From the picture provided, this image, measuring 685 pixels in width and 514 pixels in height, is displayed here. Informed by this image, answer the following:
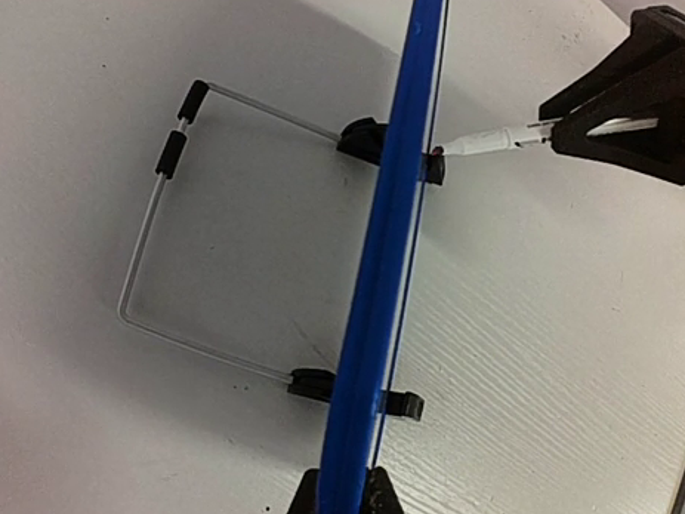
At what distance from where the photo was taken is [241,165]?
300 millimetres

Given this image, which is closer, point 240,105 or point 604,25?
point 240,105

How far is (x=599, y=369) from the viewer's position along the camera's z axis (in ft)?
1.12

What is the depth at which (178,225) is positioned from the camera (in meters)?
0.28

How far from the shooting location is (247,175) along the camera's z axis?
0.30 meters

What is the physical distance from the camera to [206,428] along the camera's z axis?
24.6 cm

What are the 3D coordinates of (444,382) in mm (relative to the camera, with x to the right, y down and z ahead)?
(62, 77, 298)

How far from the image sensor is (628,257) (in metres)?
0.39

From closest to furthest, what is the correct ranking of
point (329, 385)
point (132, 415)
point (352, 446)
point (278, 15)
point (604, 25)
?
point (352, 446) → point (132, 415) → point (329, 385) → point (278, 15) → point (604, 25)

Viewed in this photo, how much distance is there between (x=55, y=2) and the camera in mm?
293

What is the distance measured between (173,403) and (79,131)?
0.17 meters

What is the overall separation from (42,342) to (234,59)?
0.22 metres

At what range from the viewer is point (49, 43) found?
28.2cm

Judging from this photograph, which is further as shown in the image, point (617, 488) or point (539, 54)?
point (539, 54)

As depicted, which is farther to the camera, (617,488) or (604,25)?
(604,25)

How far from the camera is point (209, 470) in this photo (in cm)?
23.9

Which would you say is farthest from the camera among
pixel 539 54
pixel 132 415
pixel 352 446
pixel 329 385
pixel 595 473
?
pixel 539 54

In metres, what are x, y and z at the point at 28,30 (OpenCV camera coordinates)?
(-0.221, -0.154, 0.280)

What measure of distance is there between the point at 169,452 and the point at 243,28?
284mm

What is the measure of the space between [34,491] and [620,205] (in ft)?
1.59

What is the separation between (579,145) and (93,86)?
0.930 ft

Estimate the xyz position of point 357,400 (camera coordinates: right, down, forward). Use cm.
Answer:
(0.2, 1.8, 6.2)

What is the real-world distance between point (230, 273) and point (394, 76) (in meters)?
0.20
